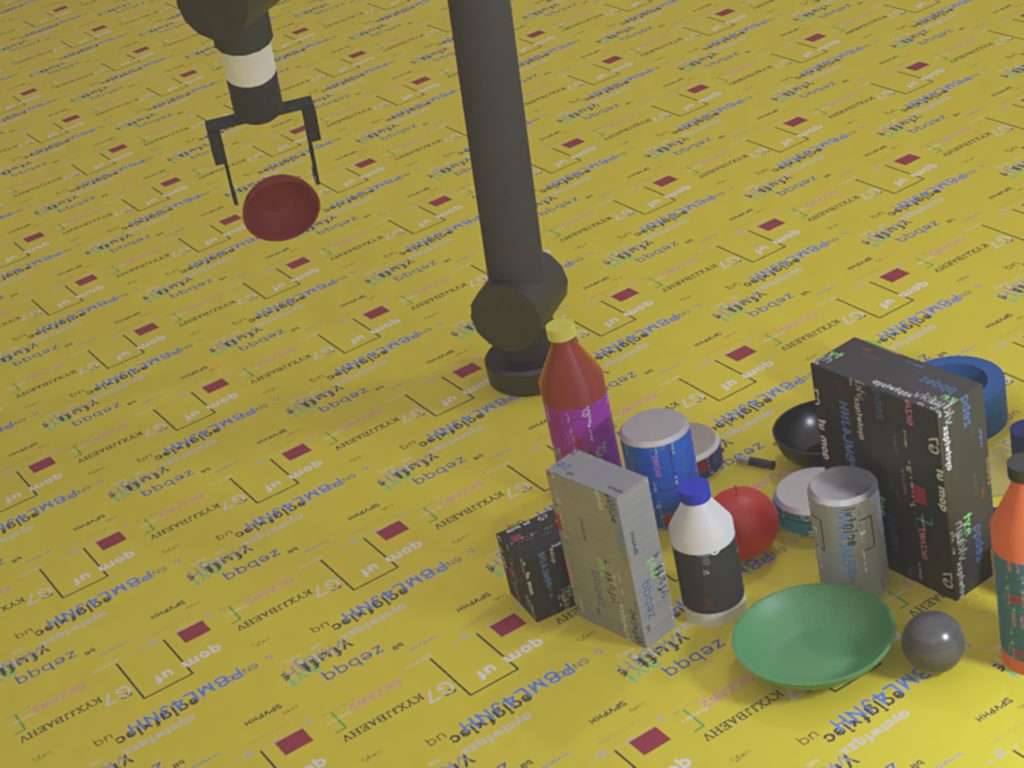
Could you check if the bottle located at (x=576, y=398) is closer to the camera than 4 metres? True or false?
True.
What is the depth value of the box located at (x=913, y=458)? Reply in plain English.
From where the picture was taken, the box located at (x=913, y=458) is about 1.74 metres away.
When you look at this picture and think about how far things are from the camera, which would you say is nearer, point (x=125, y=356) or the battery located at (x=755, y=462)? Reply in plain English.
When point (x=125, y=356) and the battery located at (x=755, y=462) are compared by distance to the camera, the closer is the battery located at (x=755, y=462).
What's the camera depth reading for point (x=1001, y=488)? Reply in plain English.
Point (x=1001, y=488) lies at roughly 1.93 metres from the camera.
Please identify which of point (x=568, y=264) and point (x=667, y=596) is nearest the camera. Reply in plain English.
Between point (x=568, y=264) and point (x=667, y=596), the lens is nearest to point (x=667, y=596).
